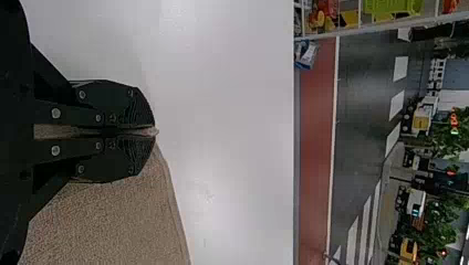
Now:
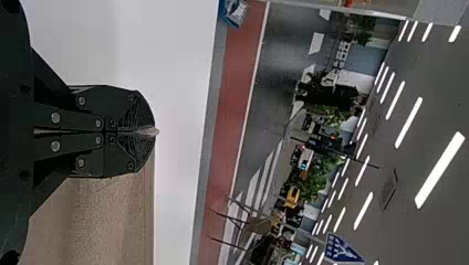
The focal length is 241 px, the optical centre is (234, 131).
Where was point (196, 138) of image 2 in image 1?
[285, 198]
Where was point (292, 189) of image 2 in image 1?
[406, 242]
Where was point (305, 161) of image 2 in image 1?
[417, 206]
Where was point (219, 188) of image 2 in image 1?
[312, 243]
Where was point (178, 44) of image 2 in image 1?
[253, 89]
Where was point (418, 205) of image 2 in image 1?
out of view
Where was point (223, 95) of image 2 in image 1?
[304, 139]
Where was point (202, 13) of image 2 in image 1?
[277, 49]
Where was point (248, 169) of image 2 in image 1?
[343, 218]
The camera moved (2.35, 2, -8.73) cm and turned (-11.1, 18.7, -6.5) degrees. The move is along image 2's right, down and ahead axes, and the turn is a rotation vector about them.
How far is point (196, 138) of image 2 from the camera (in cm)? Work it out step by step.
In image 1: (285, 198)
Lens distortion: small
Corrected for the turn = (285, 198) rotated by (11.1, -18.7, 6.5) degrees = (200, 150)
Parallax in y = 150 − 138 = 12 px
Pixels from centre = 150 − 131 = 19 px
Depth = (focal length × move down − pixels from centre × move ahead) ÷ parallax = (241 × 2 − 19 × (-8.73)) ÷ 12 = (482 − (-165.87)) ÷ 12 = 647.87 ÷ 12 = 54.0 cm
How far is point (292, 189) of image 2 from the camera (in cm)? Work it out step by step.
In image 1: (406, 242)
Lens distortion: small
Corrected for the turn = (406, 242) rotated by (11.1, -18.7, 6.5) degrees = (292, 189)
Parallax in x = 292 − 292 = 0 px, too small to triangulate
Depth ≈ 959.9 cm
